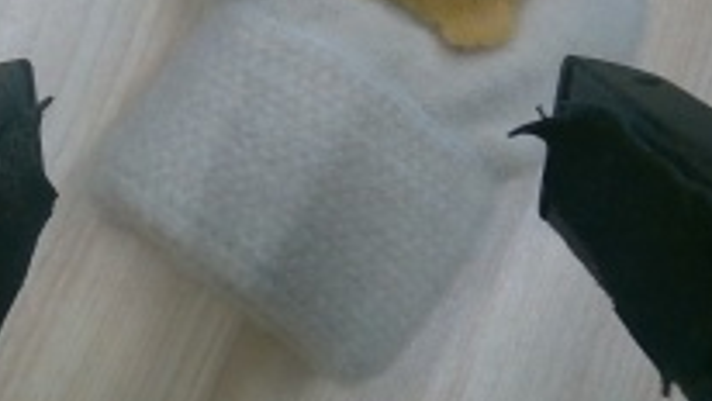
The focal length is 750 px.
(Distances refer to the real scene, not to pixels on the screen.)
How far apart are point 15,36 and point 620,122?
0.15 metres

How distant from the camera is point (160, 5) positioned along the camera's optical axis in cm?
18.6

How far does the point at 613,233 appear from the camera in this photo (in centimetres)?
9.7

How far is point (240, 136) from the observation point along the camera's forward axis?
16.1cm

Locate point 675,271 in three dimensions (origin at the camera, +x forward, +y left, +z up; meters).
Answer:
(0.086, -0.033, -0.007)

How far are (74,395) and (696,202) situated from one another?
0.14 meters

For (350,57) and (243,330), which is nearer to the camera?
(350,57)

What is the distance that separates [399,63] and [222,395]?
0.280 feet

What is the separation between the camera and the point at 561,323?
0.638 ft

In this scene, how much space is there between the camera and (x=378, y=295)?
0.17 metres

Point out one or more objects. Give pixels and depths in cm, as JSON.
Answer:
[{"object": "glove", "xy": [378, 136], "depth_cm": 15.3}]

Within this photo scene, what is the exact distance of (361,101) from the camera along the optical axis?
151 millimetres

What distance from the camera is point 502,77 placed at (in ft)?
0.52

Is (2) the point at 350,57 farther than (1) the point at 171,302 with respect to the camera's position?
No

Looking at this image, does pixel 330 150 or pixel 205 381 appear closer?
pixel 330 150

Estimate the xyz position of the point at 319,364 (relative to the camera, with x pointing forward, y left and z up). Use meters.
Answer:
(0.170, 0.009, -0.036)

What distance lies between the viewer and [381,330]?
171 millimetres

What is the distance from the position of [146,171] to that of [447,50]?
0.07 meters
